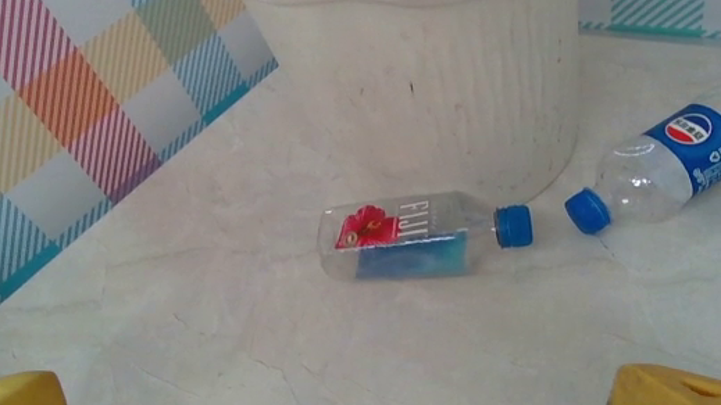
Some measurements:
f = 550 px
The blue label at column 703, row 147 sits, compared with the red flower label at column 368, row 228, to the right in the photo.
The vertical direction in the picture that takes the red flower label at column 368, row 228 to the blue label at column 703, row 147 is up.
